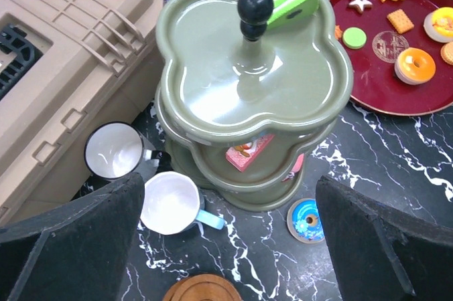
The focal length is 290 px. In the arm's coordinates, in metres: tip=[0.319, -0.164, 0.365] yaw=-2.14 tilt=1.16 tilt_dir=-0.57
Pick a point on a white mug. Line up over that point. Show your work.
White mug: pixel (172, 210)
Going straight down, the gripper lands at: (232, 211)
Offset right in the picture ≈ -0.078 m
Offset up in the picture ≈ -0.004 m
Picture right, in the arm's axes = (cos(yaw), sin(yaw)) = (cos(-2.14), sin(-2.14)) = (-0.539, -0.842)
Picture up, in the arm's axes = (-sin(yaw), cos(yaw)) = (0.842, -0.539)
Move = offset right * picture right + offset up * picture up = -0.078 * (-0.539, -0.842) + (-0.004) * (0.842, -0.539) = (0.039, 0.068) m
Goal = tip + move = (0.319, -0.164) + (0.039, 0.068) = (0.358, -0.096) m
Length of the move = sqrt(0.039^2 + 0.068^2) = 0.078 m
Lined up to begin with (within 0.02 m)? 0.078 >= 0.02, so no
